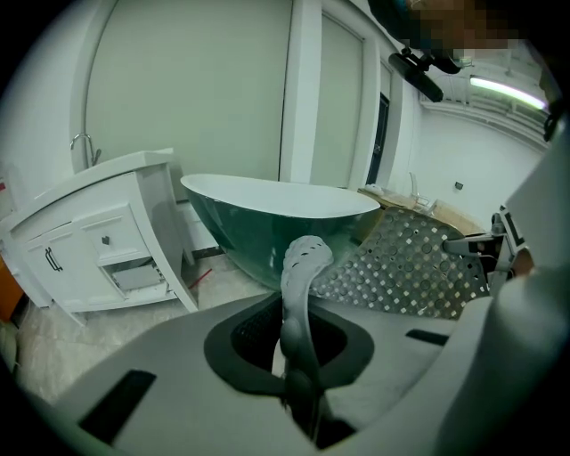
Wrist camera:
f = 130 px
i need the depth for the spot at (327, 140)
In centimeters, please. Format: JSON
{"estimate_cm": 123.6}
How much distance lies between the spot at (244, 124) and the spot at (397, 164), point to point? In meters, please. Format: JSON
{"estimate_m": 2.523}
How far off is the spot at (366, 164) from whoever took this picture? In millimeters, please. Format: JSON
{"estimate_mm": 1439}
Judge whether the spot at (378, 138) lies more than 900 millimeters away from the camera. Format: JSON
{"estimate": true}
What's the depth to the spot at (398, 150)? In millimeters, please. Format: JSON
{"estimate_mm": 1698}
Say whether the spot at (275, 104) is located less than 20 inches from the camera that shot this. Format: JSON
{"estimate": false}
